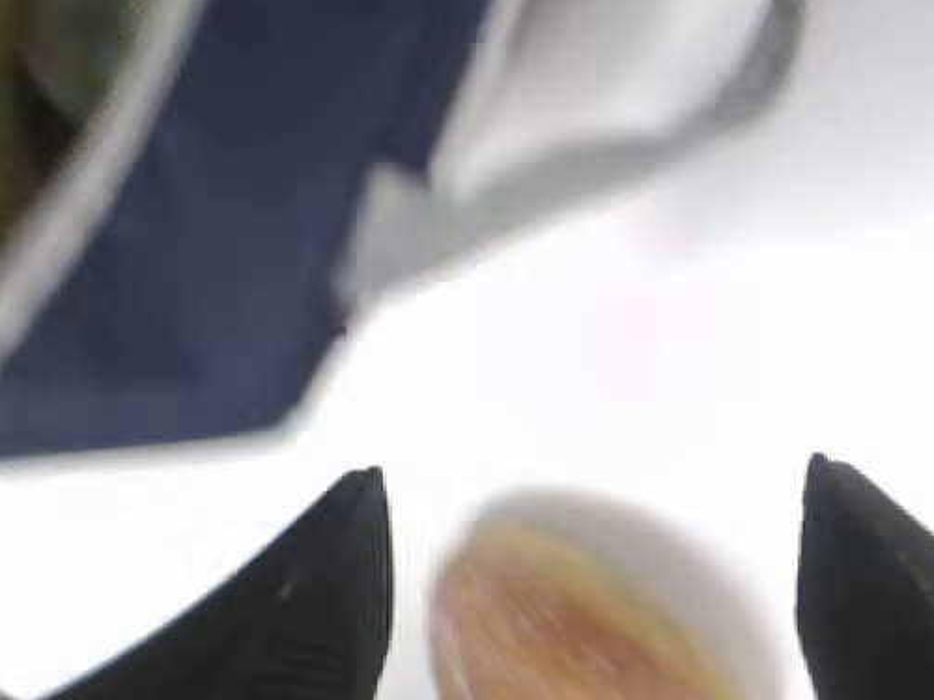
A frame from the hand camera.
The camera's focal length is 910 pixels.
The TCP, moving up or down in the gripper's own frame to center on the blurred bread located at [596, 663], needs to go 11.5cm down.
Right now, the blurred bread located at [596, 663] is 15.0cm from the gripper tips.
